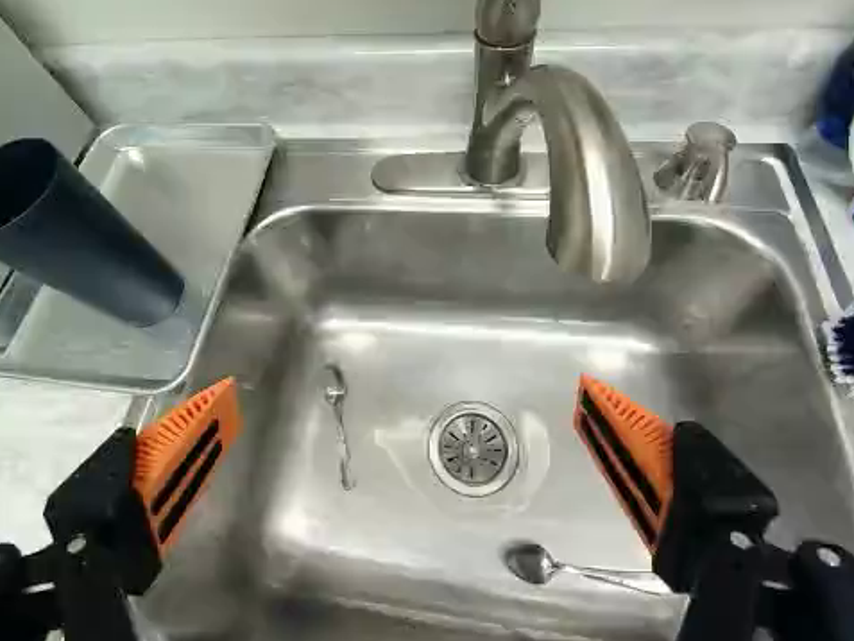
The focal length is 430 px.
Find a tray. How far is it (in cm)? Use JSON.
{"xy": [185, 181], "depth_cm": 51.2}
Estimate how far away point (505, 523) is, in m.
0.500
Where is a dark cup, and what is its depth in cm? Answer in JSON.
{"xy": [42, 222], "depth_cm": 28.4}
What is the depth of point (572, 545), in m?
0.479
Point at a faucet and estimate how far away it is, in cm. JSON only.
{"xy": [598, 213], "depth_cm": 20.7}
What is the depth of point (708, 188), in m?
0.412
